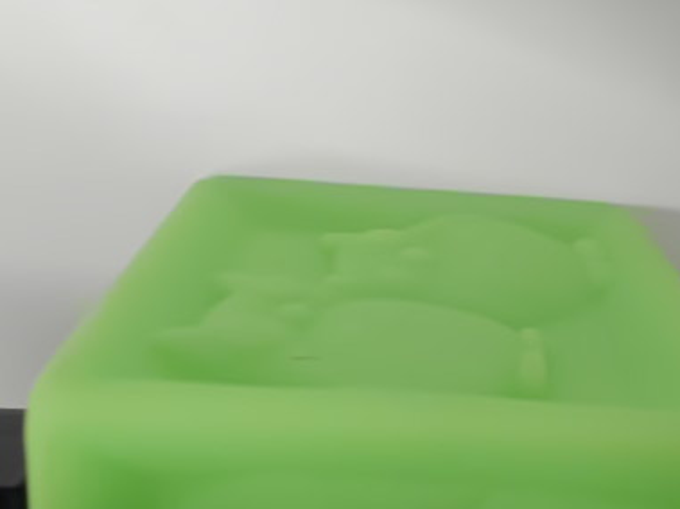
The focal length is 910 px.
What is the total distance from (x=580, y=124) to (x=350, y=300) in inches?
1.45

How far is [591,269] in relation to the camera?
9.5 centimetres

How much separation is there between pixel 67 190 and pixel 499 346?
0.058 meters

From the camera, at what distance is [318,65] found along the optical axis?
10.4cm

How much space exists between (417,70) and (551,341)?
0.037 meters

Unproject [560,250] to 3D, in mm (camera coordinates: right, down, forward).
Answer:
(24, 0, 98)

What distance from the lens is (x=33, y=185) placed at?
0.112 metres

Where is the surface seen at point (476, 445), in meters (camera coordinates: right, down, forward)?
(0.010, 0.015, 0.070)

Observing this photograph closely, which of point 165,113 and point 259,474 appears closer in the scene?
point 259,474

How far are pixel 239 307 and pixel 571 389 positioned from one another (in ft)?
0.102

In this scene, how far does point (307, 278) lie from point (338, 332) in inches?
0.40

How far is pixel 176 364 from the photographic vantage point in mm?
78

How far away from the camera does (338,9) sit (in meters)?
0.101

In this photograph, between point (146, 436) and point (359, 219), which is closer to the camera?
point (146, 436)

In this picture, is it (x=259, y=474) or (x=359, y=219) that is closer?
(x=259, y=474)

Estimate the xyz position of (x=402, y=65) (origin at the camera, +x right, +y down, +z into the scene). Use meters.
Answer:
(0.007, -0.022, 0.103)

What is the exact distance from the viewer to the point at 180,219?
101 mm

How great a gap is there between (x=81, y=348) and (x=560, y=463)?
40mm

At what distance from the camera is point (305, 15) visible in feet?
0.335

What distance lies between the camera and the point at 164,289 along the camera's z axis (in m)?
0.087

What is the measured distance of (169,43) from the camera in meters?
0.104
